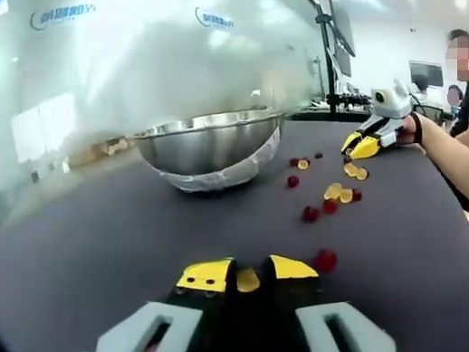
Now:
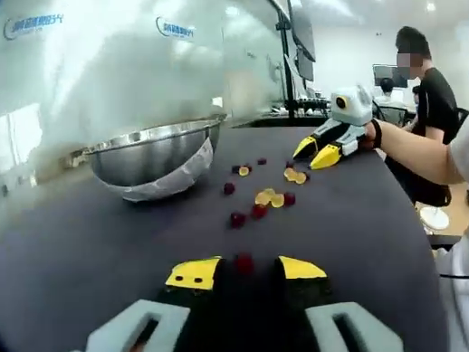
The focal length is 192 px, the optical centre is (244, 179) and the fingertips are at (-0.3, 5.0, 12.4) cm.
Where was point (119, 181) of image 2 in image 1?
[174, 169]
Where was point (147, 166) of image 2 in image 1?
[208, 153]
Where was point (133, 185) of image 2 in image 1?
[194, 173]
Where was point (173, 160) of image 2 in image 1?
[237, 149]
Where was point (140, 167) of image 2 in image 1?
[200, 155]
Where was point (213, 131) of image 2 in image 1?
[280, 121]
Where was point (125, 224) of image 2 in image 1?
[175, 215]
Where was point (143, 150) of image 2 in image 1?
[204, 137]
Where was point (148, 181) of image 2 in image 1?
[211, 170]
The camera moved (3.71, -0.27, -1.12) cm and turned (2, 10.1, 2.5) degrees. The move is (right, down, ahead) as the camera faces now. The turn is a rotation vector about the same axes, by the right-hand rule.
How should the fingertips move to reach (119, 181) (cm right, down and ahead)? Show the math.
In image 1: (174, 169)
Lens distortion: too large to triangulate
Depth ≈ 17.7 cm
Right of the camera ≈ -13.7 cm
Down from the camera ≈ 0.2 cm
Offset = (right, down, depth) - fingertips = (-13.7, 0.2, 17.7) - (-0.3, 5.0, 12.4) = (-13.4, -4.8, 5.3) cm
Between the fingers? no
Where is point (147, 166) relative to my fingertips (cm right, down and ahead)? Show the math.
In image 1: (208, 153)
Lens distortion: too large to triangulate
Depth ≈ 17.3 cm
Right of the camera ≈ -9.7 cm
Down from the camera ≈ -1.4 cm
Offset = (right, down, depth) - fingertips = (-9.7, -1.4, 17.3) - (-0.3, 5.0, 12.4) = (-9.4, -6.4, 4.9) cm
Between the fingers? no
